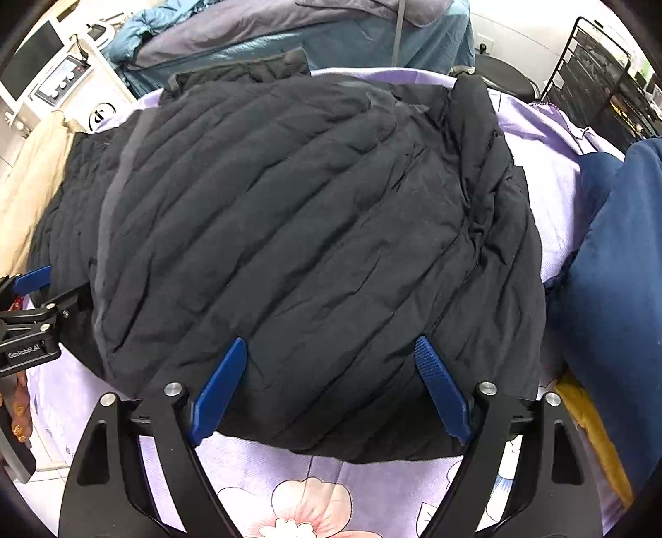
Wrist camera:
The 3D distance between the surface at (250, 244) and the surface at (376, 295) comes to 0.06 m.
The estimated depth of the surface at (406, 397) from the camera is 0.10 m.
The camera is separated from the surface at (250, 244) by 0.12 m.
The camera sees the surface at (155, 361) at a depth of 0.10 m.
